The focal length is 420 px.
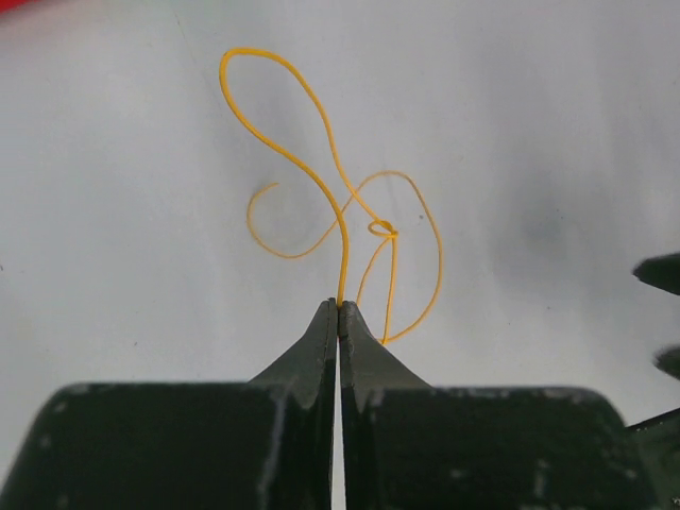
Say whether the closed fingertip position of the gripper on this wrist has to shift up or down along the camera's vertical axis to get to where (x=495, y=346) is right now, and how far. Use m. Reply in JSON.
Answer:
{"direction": "down", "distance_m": 0.062}

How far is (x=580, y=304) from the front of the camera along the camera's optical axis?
0.377 metres

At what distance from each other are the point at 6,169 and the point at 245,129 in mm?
184

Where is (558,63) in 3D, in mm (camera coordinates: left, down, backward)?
(-190, -172, -363)

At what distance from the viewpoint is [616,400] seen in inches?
15.24

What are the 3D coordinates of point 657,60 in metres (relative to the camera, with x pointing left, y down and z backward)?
(-0.284, -0.180, -0.373)

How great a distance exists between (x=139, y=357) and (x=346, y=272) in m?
0.182

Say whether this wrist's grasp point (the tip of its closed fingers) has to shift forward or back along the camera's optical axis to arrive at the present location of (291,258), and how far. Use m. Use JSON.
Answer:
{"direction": "forward", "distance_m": 0.195}

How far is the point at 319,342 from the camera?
10.1 centimetres

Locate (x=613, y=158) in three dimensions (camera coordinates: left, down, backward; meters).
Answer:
(-0.245, -0.090, -0.373)

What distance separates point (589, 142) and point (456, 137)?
0.125m

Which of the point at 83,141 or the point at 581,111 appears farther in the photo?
the point at 581,111

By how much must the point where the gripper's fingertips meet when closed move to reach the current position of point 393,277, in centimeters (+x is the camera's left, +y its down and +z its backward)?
(-4.5, -0.1, -20.6)

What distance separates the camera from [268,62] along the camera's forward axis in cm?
33.4

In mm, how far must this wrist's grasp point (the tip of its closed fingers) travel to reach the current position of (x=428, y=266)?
223

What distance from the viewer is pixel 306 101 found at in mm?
339

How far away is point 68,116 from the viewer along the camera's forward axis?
0.319 m

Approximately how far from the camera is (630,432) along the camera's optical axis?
390 millimetres

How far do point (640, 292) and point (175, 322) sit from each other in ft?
1.366

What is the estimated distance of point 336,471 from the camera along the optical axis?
0.081 m

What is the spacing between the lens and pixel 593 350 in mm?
381

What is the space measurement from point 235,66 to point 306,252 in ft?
0.525

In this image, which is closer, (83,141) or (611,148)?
(83,141)

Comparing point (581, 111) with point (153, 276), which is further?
point (581, 111)

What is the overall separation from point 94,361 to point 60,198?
0.433ft
